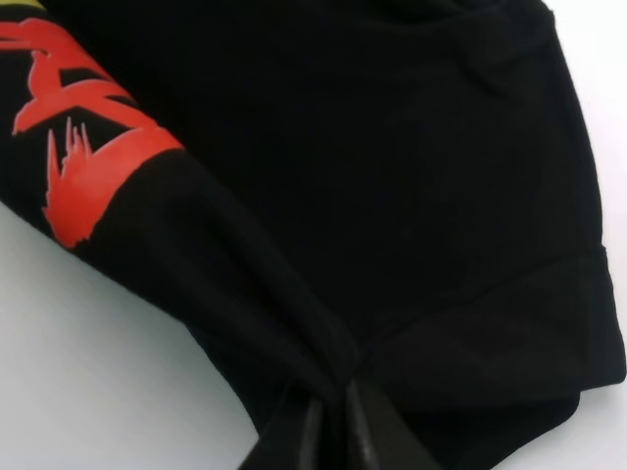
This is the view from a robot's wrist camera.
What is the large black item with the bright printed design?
A piece of cloth, possibly a garment.
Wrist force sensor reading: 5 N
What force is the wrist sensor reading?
The wrist force sensor reads 5 N.
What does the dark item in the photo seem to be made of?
It seems to be made of soft fabric.
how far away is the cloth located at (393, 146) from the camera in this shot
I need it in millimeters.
258
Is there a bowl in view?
No, there isn't.
